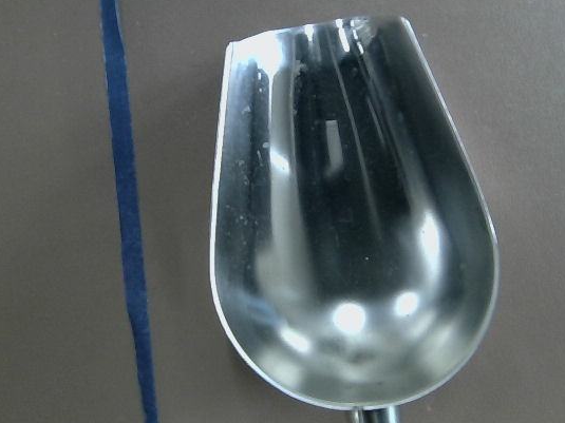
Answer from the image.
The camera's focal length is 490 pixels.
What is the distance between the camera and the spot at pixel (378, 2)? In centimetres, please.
20.6 cm.
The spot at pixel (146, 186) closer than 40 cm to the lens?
Yep.
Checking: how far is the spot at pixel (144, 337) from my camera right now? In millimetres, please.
220 mm.
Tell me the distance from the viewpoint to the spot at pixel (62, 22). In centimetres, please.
21.8 cm.
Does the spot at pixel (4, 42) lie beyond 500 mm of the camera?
Nope.
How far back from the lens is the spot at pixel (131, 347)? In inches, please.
8.7 in.
